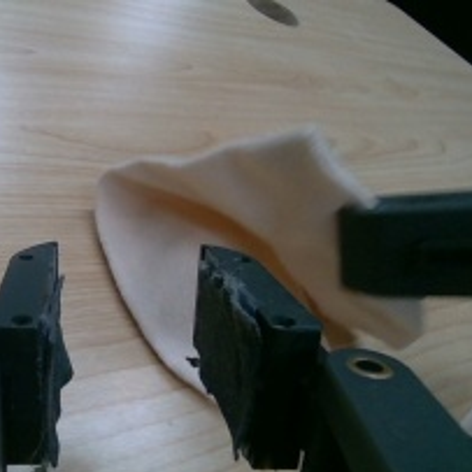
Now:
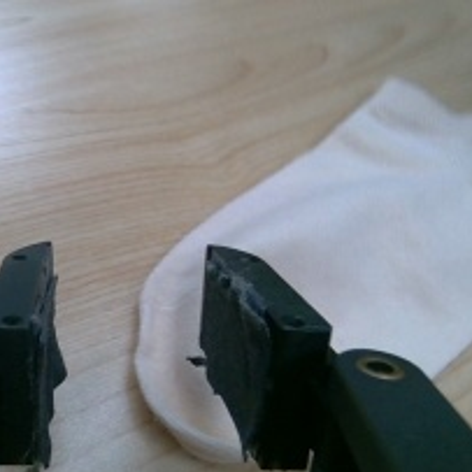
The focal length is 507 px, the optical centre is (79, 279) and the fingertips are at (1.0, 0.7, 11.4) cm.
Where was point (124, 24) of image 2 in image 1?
[113, 78]
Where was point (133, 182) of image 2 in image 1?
[106, 206]
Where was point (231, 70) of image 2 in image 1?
[198, 138]
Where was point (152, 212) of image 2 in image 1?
[120, 232]
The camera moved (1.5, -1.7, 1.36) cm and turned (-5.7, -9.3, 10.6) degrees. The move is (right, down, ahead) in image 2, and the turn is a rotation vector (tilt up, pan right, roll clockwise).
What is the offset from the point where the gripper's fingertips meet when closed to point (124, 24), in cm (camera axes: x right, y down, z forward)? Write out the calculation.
Same point in image 1: (113, 78)
Lens distortion: small
Corrected for the turn = (113, 78) rotated by (5.7, 9.3, -10.6) degrees = (155, 2)
Disparity in x = 155 - 124 = 31 px
Pixels from centre = 155 - 79 = 76 px
Depth = (focal length * move right - pixels from centre * move ahead) / disparity = (507 * 1.5 - 76 * 1.36) / 31 = (760.5 - 103.36) / 31 = 657.14 / 31 = 21.2 cm
Right of the camera = (x - centre x) * depth / focal length = (124 - 79) * 21.2 / 507 = 1.9 cm
Down from the camera = (y - centre y) * depth / focal length = (24 - 279) * 21.2 / 507 = -10.7 cm
Offset = (right, down, depth) - fingertips = (1.9, -10.7, 21.2) - (1.0, 0.7, 11.4) = (0.9, -11.4, 9.8) cm
Between the fingers? no
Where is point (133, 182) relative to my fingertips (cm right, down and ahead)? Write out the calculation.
Same point in image 1: (106, 206)
Lens distortion: small
Corrected for the turn = (106, 206) rotated by (5.7, 9.3, -10.6) degrees = (172, 140)
Disparity in y = 140 - 182 = -42 px
Pixels from centre = 140 - 279 = -139 px
Depth = (focal length * move down - pixels from centre * move ahead) / disparity = (507 * (-1.7) - (-139) * 1.36) / (-42) = (-861.9 - (-189.04)) / (-42) = -672.86 / (-42) = 16.0 cm
Right of the camera = (x - centre x) * depth / focal length = (133 - 79) * 16.0 / 507 = 1.7 cm
Down from the camera = (y - centre y) * depth / focal length = (182 - 279) * 16.0 / 507 = -3.1 cm
Offset = (right, down, depth) - fingertips = (1.7, -3.1, 16.0) - (1.0, 0.7, 11.4) = (0.7, -3.8, 4.6) cm
Between the fingers? no
